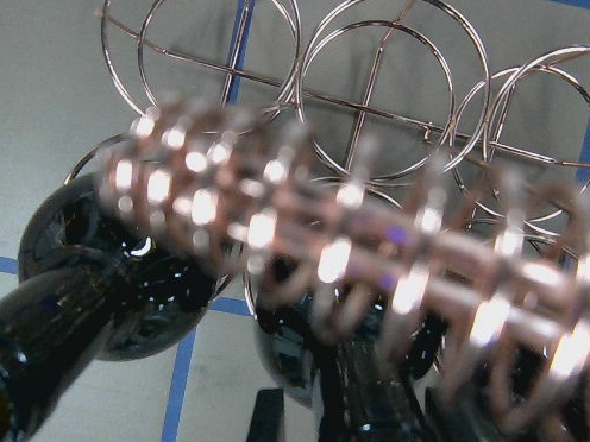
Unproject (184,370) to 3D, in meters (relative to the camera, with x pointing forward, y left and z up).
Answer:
(0.376, 0.074, -0.101)

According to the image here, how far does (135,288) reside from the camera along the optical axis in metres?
0.18

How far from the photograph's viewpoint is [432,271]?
0.391 ft

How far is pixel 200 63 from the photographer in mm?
350

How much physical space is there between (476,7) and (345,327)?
0.27 metres

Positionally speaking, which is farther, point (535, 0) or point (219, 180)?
point (535, 0)

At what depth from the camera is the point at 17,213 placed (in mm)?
365

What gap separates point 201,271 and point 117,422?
23.1 centimetres

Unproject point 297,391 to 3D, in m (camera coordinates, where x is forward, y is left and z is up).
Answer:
(0.196, -0.001, -0.061)

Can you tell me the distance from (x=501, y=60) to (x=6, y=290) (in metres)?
0.36

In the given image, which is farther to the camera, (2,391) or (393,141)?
(393,141)

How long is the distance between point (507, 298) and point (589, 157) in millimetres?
280

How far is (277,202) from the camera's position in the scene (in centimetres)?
14.5

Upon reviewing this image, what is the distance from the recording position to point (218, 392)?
37.8 cm

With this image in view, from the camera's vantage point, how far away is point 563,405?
0.16 m

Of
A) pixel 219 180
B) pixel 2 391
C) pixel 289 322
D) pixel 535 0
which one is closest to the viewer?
pixel 2 391

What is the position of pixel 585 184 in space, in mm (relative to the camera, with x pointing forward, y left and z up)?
(354, -192, 24)

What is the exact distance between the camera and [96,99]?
35.6cm

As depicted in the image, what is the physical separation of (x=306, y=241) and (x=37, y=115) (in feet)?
0.97

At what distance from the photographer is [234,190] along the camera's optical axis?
0.15m

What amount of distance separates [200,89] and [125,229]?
189mm

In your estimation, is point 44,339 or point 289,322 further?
point 289,322

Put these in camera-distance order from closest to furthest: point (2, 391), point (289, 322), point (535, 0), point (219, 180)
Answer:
point (2, 391)
point (219, 180)
point (289, 322)
point (535, 0)
